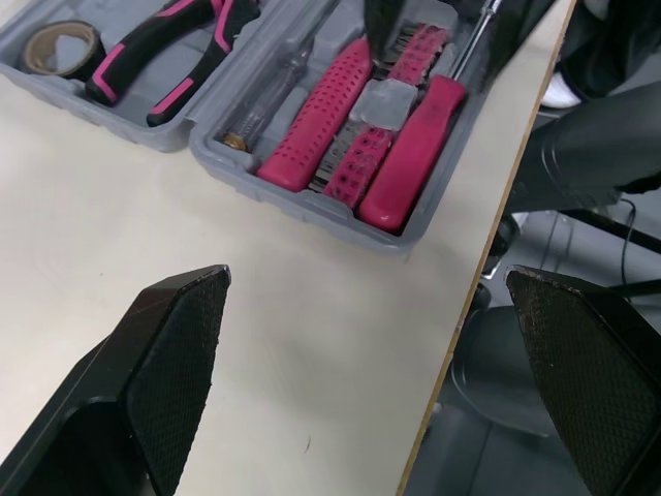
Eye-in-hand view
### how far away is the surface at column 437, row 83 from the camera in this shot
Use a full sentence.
Looking through the camera, the surface at column 437, row 83 is about 209 mm away.

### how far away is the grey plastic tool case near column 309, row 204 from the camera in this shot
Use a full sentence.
Looking through the camera, the grey plastic tool case near column 309, row 204 is about 181 mm away.

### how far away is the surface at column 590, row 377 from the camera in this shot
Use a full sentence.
Looking through the camera, the surface at column 590, row 377 is about 70 mm away.

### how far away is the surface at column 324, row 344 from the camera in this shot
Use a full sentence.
Looking through the camera, the surface at column 324, row 344 is about 177 mm away.

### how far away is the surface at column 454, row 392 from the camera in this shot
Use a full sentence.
Looking through the camera, the surface at column 454, row 392 is about 340 mm away.

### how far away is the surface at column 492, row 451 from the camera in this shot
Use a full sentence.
Looking through the camera, the surface at column 492, row 451 is about 811 mm away.

